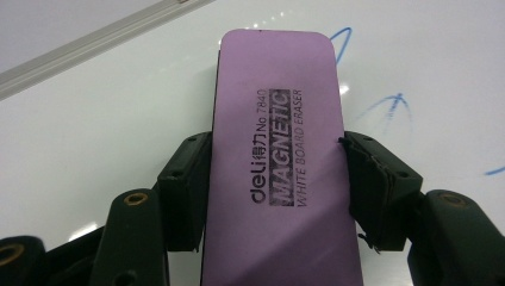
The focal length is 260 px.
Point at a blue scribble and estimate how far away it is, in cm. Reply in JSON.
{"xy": [348, 30], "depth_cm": 15.5}
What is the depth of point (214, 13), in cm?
16.4
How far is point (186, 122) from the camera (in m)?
0.14
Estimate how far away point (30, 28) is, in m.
0.18
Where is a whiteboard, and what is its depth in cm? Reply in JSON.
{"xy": [95, 126], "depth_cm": 13.8}
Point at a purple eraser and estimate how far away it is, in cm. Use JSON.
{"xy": [281, 241], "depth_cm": 7.8}
